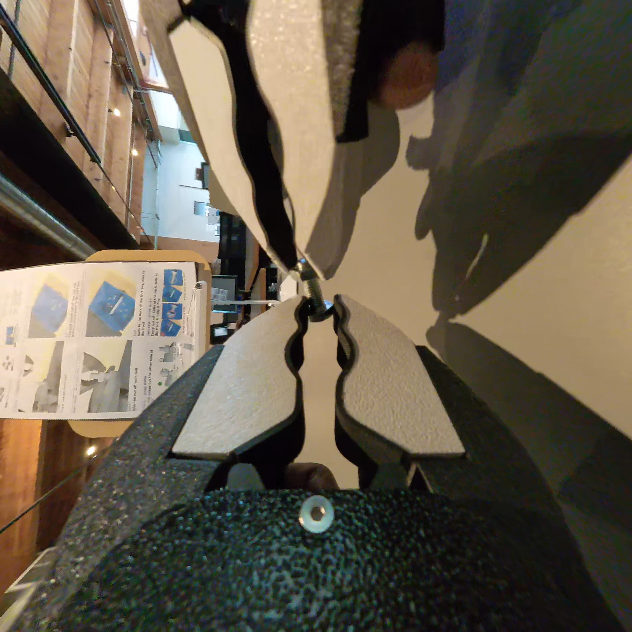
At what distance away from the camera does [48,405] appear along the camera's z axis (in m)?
0.502

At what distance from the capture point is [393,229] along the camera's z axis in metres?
0.200

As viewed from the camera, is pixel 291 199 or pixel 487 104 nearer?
pixel 291 199

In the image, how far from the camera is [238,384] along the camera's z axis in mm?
81

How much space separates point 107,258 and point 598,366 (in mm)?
671

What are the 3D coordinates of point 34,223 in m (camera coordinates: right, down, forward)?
(-2.762, -0.902, 2.851)

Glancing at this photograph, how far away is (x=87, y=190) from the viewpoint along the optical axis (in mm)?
3330

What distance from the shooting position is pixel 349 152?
0.084 m

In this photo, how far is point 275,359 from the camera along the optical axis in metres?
0.090

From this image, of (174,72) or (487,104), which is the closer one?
(174,72)

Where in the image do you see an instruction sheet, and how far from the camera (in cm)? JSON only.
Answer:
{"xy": [82, 336], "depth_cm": 51.7}

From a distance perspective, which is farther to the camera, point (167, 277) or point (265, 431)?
point (167, 277)

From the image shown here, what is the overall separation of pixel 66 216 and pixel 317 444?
4873mm

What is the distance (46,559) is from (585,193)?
17.174 feet

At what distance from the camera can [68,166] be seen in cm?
292.0

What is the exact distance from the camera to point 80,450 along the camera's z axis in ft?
15.541

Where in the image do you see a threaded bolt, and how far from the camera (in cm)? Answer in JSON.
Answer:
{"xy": [311, 291], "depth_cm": 13.0}

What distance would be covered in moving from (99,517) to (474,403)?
0.288 feet

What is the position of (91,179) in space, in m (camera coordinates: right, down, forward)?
(-3.873, -2.358, 5.024)
